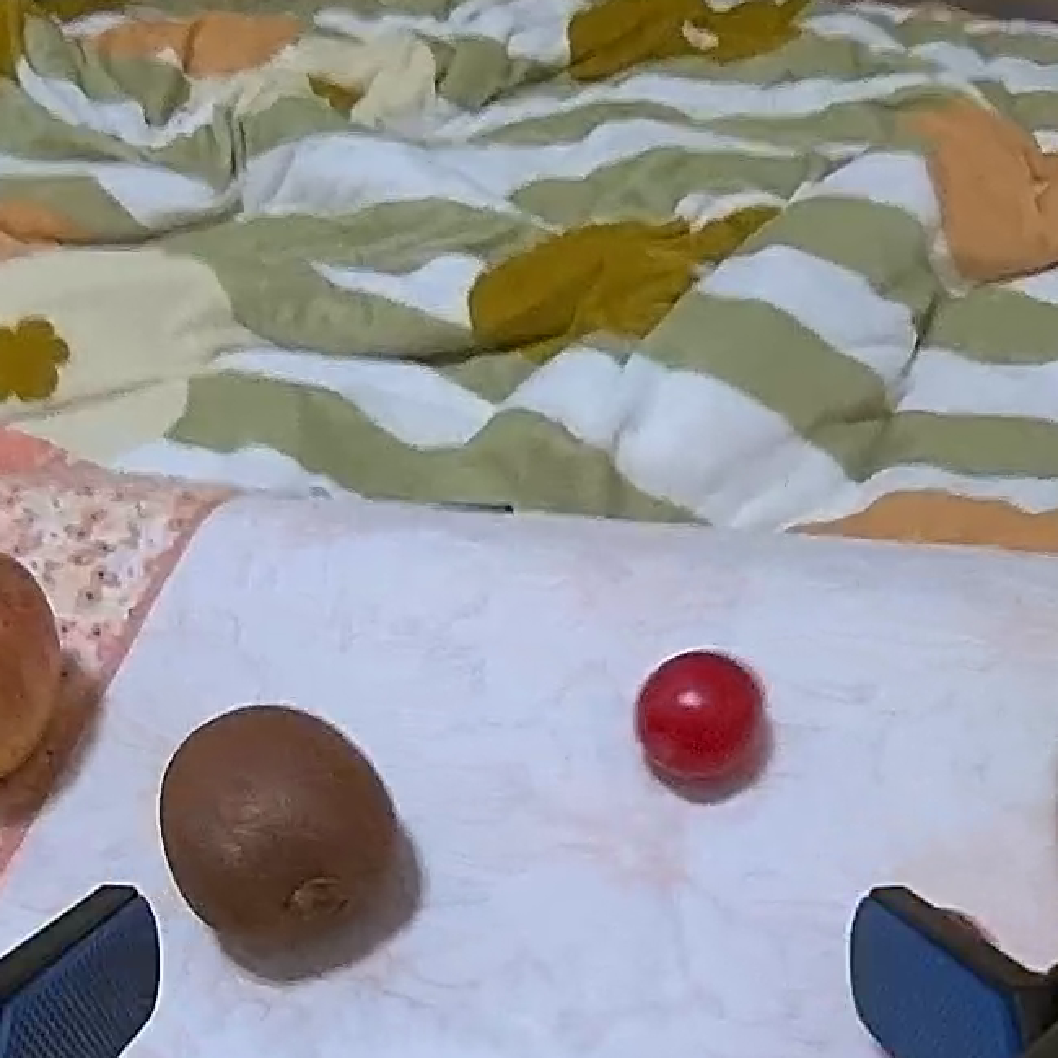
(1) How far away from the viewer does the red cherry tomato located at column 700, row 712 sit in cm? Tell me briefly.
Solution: I'd estimate 28.4 cm.
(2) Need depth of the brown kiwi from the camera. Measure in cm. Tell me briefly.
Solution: Somewhere near 25.7 cm.
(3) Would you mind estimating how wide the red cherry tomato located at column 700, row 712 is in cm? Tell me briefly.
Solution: I'd estimate 3.0 cm.
